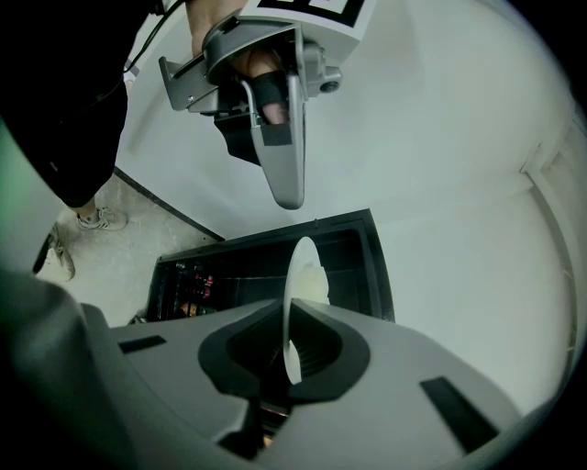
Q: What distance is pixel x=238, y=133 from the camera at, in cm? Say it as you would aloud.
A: twelve centimetres
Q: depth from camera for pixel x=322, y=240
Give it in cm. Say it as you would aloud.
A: twenty-nine centimetres
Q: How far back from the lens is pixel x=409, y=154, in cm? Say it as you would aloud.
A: forty-three centimetres
